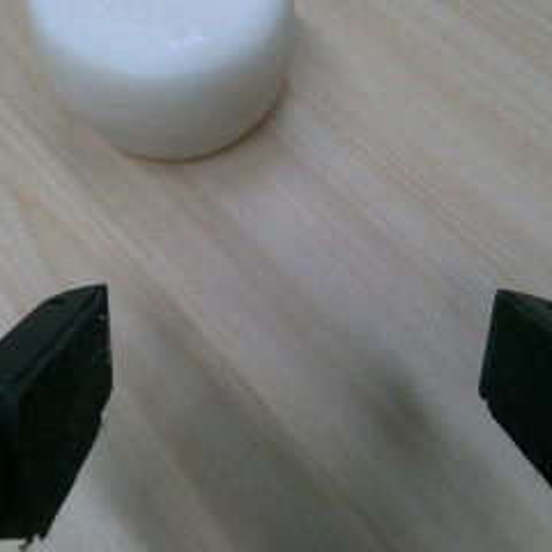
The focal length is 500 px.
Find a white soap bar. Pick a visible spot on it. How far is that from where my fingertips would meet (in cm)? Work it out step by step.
Where the fingertips would meet: pixel (287, 304), depth ≈ 11.2 cm
White soap bar: pixel (164, 65), depth ≈ 11.0 cm
Ahead = object depth − fingertip depth = 11.0 − 11.2 = -0.2 cm
Right of the fingertips ≈ -2.7 cm
Down from the fingertips ≈ -5.3 cm
Straight-line distance = √(ahead² + right² + down²) = √((-0.2)² + (-2.7)² + (-5.3)²) = 6.0 cm
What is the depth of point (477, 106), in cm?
14.9
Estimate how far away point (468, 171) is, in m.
0.142
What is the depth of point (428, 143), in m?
0.145
